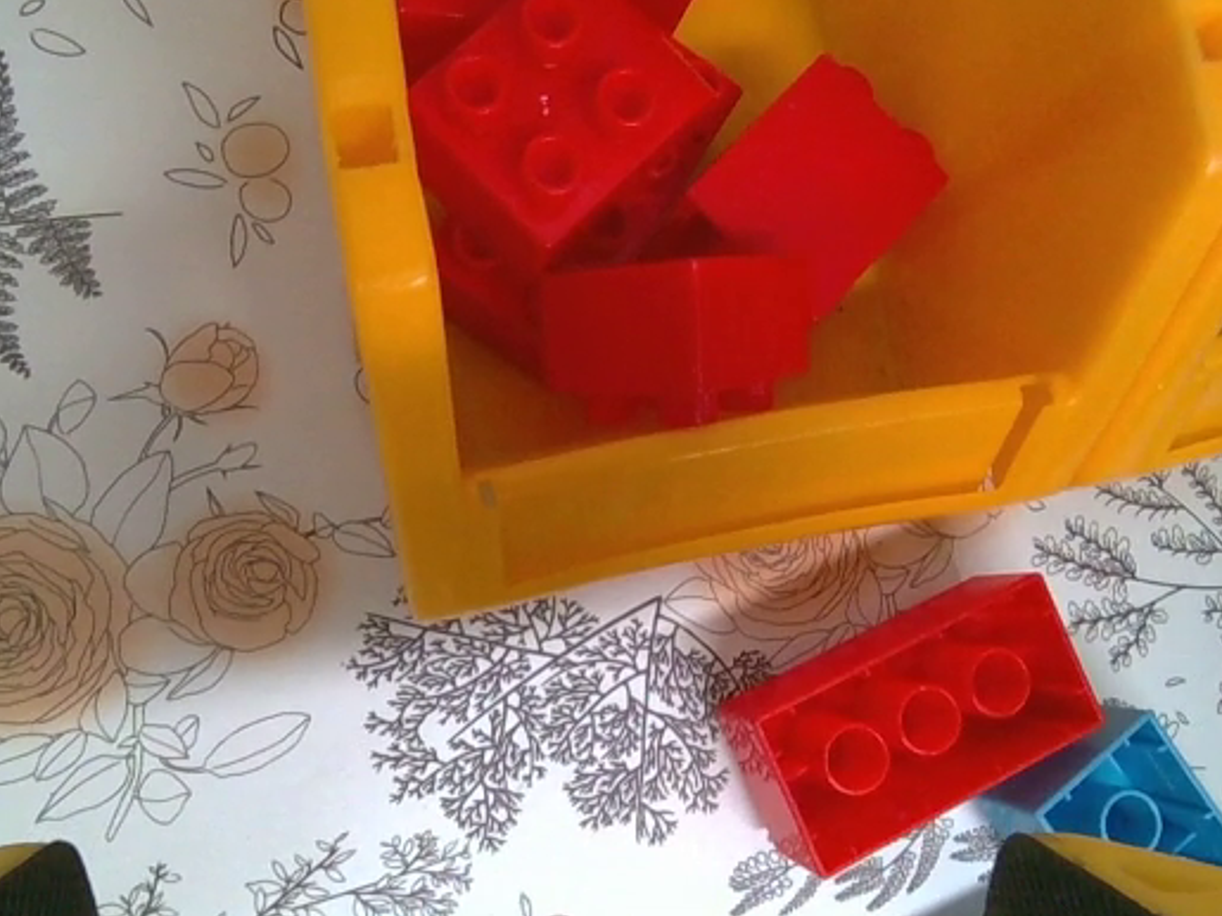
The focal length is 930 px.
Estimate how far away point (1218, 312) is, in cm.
14.1
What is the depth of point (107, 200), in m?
0.173
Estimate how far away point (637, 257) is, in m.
0.165
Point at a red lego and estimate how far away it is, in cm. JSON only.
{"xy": [826, 181], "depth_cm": 15.9}
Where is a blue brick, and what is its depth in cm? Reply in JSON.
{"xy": [1121, 786], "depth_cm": 17.6}
